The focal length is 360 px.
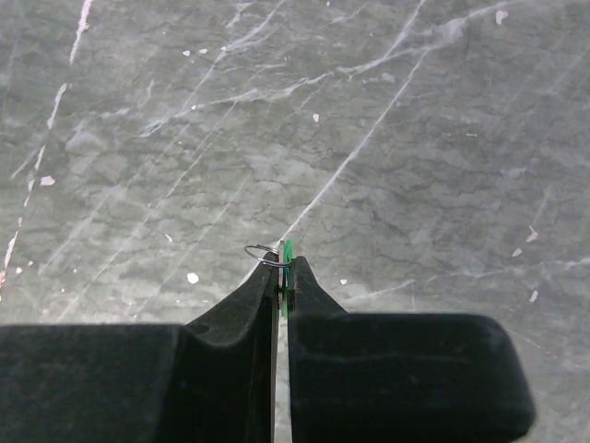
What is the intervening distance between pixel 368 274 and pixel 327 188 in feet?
0.203

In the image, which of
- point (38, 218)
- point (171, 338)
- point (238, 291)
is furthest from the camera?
point (38, 218)

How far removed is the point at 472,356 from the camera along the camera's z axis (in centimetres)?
3.9

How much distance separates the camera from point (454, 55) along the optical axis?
0.238 meters

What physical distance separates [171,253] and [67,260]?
67 millimetres

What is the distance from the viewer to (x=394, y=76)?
0.777 feet

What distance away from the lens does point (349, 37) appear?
23.6cm

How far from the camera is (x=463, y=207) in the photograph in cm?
23.9

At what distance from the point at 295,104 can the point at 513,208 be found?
16.0 centimetres

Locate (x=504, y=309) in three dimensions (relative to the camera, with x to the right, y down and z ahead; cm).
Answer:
(13.6, 6.1, 24.1)

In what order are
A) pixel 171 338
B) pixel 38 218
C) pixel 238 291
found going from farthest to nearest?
pixel 38 218 → pixel 238 291 → pixel 171 338

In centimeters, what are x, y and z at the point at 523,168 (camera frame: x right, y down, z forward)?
(14.8, -3.4, 24.0)

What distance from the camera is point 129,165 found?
23.2cm

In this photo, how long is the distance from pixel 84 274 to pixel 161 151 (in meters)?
0.094

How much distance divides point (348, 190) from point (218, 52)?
0.123 meters

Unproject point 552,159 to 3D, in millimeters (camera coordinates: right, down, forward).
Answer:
(168, -40, 241)

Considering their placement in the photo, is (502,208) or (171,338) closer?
(171,338)

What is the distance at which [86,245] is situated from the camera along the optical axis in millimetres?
232

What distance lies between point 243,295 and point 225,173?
14.4cm

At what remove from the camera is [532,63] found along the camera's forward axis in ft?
0.785

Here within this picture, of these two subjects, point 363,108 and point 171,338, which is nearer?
point 171,338

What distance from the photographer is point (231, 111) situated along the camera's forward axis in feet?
0.767
